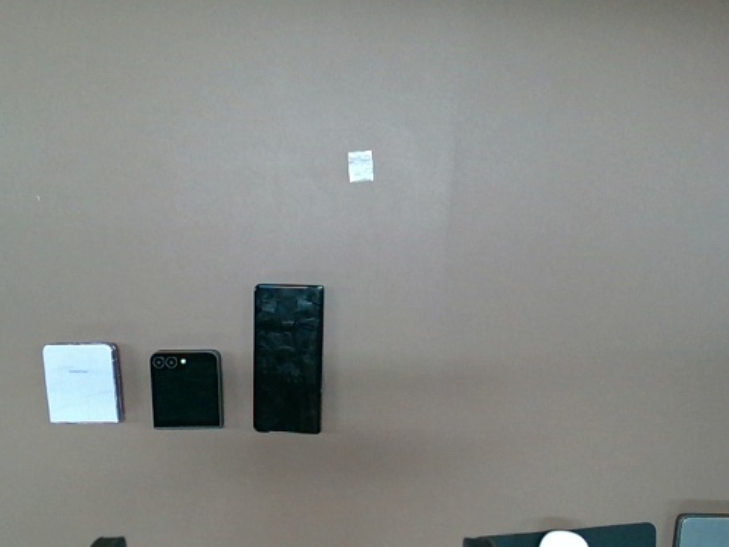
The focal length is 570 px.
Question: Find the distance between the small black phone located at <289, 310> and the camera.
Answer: 58.7 centimeters

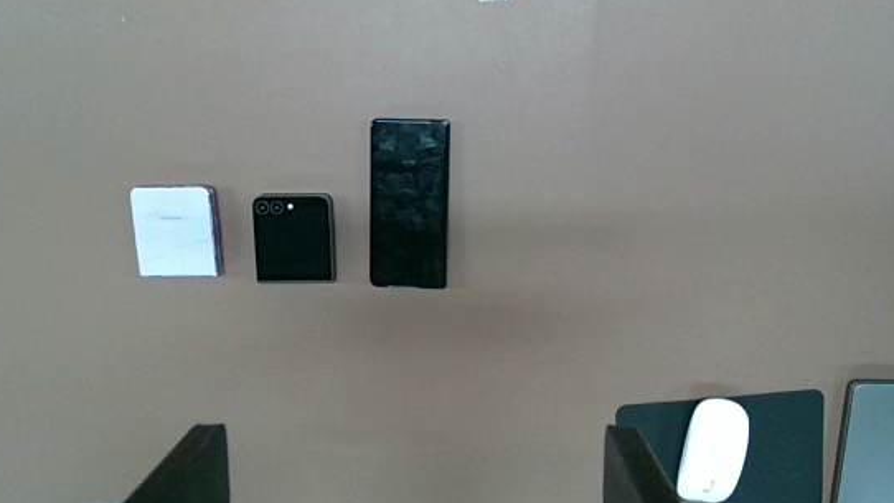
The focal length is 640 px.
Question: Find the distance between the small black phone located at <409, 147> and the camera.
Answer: 58.0 centimeters

